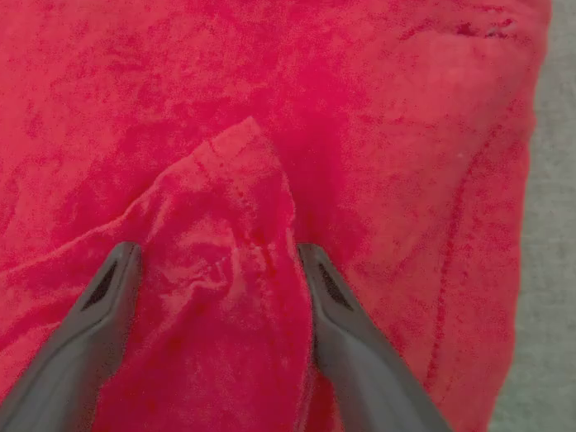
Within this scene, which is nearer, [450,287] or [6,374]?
[6,374]

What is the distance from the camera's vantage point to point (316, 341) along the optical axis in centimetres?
8.9

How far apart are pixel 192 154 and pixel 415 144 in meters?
0.054

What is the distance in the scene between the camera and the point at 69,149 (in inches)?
4.04

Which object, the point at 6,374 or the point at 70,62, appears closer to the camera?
the point at 6,374

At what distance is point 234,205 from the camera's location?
9.9 centimetres

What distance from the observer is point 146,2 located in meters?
0.117

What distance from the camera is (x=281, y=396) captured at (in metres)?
0.095

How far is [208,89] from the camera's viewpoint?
11.2cm

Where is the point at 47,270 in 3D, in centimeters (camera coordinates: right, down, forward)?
(-5.9, 1.4, 9.3)

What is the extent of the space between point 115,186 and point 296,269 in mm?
52

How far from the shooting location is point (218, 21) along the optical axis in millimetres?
116

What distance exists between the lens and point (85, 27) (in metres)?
0.110

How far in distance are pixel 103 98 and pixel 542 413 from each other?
0.140m

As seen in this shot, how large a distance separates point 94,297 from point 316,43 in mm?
85

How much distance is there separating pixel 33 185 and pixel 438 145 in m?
0.104

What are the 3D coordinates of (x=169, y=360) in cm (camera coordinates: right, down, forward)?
(-2.8, 3.5, 9.6)

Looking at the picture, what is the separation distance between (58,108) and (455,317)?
0.118 m

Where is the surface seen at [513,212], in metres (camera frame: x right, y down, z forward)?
(0.058, -0.001, 0.116)

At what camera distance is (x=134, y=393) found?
0.308ft
